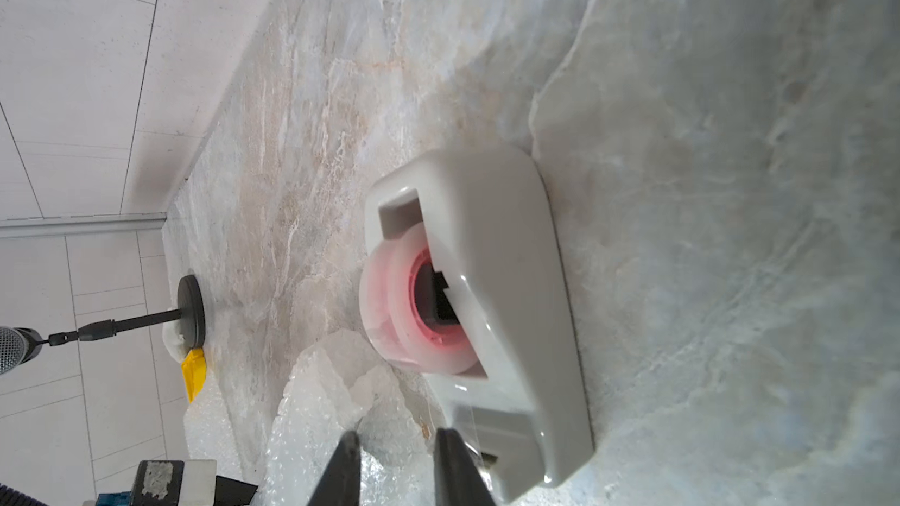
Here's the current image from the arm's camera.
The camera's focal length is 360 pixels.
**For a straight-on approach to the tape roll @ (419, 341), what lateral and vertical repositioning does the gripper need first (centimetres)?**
0.6 right, 0.4 up

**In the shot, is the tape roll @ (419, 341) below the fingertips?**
no

